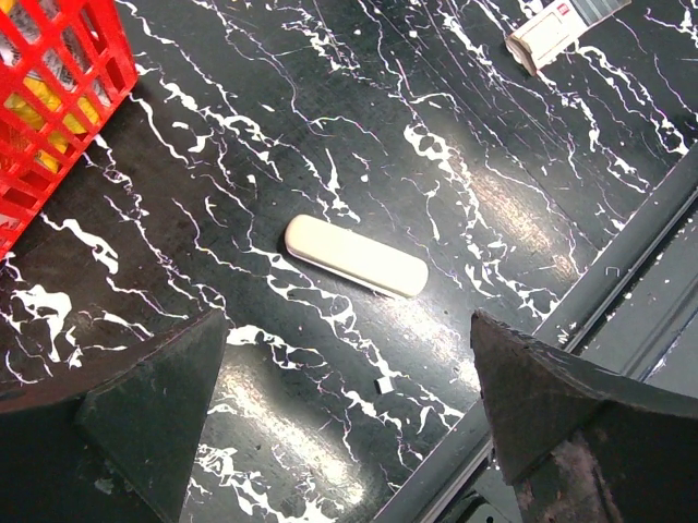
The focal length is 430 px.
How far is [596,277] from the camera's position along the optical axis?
383 mm

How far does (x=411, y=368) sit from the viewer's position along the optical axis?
1.133 feet

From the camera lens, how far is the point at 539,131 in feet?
1.244

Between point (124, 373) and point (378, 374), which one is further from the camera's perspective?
point (378, 374)

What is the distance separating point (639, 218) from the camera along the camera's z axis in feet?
1.290

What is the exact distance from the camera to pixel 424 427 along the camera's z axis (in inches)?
13.54

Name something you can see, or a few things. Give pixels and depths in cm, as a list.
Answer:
- tiny light fleck [384,384]: 34.0 cm

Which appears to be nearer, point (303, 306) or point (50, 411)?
point (50, 411)

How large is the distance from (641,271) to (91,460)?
1.459 ft

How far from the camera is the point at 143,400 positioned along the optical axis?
92 millimetres

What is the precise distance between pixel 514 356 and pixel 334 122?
0.283 metres

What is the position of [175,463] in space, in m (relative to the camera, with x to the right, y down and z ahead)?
(-0.046, 0.051, 0.109)

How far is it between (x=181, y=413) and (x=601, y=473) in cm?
9.7

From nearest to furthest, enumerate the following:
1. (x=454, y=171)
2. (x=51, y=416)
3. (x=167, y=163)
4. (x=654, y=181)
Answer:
(x=51, y=416) < (x=167, y=163) < (x=454, y=171) < (x=654, y=181)

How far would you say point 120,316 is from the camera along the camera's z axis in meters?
0.312

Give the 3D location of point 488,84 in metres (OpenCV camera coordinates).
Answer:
(0.122, -0.160, 0.374)

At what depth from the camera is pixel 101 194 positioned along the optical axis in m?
0.315

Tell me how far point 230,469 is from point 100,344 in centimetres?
13.3
